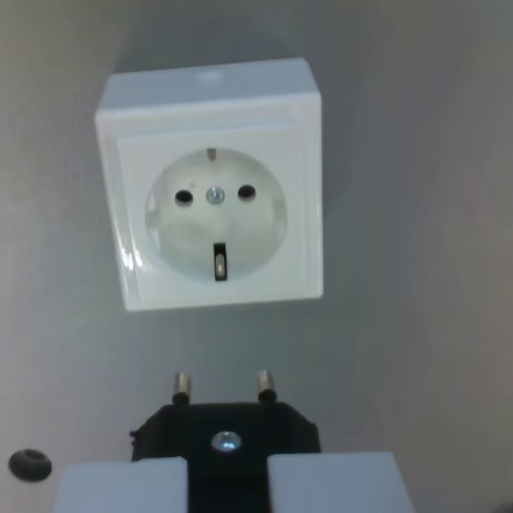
The square white plastic socket at pixel <211, 150> is roughly 6 cm across.
The camera sees the square white plastic socket at pixel <211, 150> at a depth of 19 cm.
